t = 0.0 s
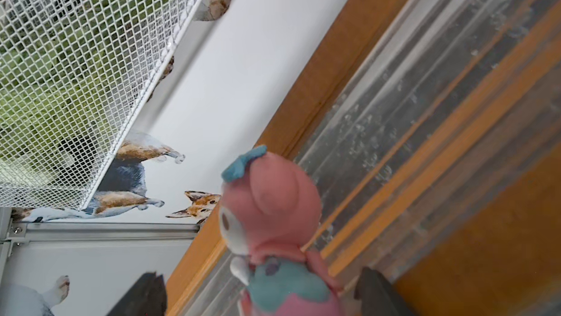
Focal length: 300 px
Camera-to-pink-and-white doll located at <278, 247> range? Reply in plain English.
Depth: 9.2 centimetres.

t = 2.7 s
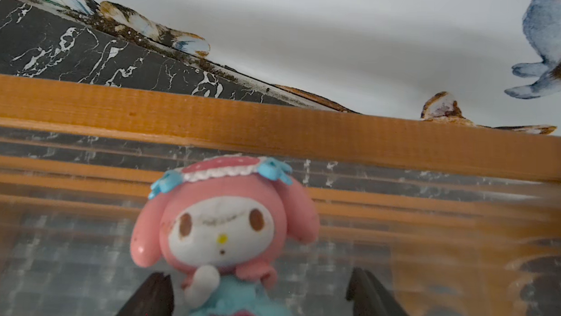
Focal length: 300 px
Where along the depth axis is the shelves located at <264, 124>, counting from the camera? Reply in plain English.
Depth: 13.5 centimetres.

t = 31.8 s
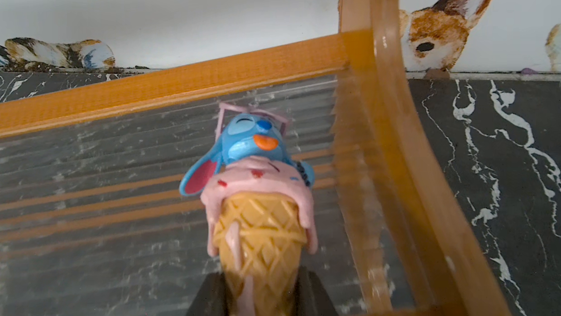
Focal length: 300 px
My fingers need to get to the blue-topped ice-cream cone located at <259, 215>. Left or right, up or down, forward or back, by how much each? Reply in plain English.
0.2 centimetres left, 2.1 centimetres up and 0.7 centimetres forward in the gripper frame.

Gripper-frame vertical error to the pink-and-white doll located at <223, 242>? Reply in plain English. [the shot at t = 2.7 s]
Shift 2.1 centimetres up to line up.

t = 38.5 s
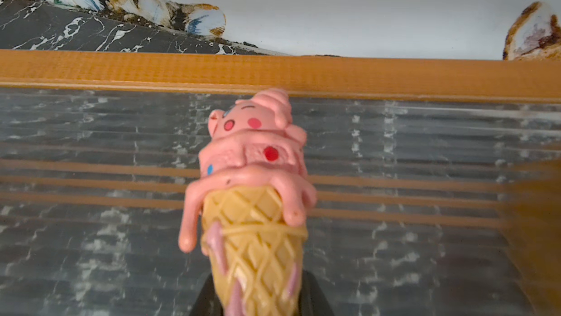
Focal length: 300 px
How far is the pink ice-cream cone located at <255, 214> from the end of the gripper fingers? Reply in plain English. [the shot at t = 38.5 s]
Distance is 3.3 centimetres.

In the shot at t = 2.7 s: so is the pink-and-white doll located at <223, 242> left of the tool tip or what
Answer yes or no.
Yes.

